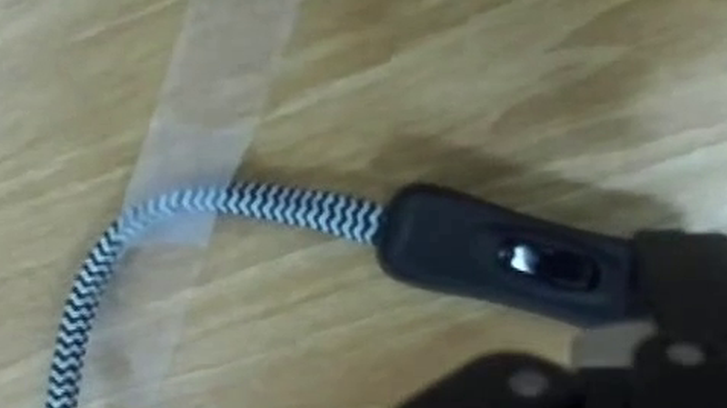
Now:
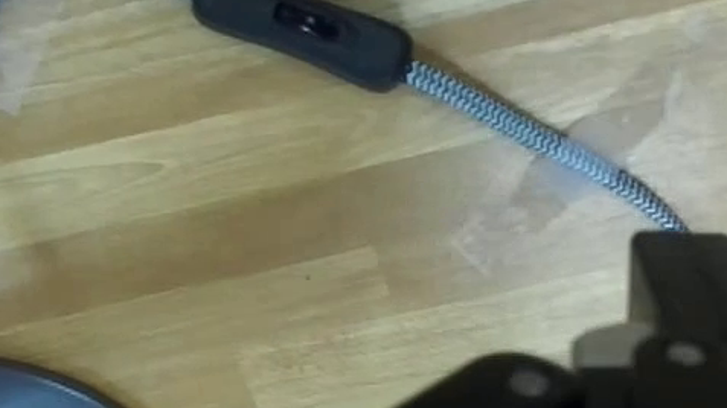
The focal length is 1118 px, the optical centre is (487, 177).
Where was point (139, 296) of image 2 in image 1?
out of view
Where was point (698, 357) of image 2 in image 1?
on the gripper
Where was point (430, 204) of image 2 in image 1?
out of view
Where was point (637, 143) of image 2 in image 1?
out of view
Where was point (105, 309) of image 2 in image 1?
out of view
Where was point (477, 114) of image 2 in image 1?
out of view
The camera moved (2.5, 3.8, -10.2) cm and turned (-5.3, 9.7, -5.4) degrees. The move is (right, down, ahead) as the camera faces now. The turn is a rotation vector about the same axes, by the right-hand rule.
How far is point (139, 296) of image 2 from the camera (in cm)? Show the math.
In image 1: out of view, so can't triangulate
Depth by eye ~ 34.4 cm
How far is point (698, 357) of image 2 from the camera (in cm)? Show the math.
In image 1: it moves with the camera, so can't triangulate
Depth by eye ~ 12.7 cm
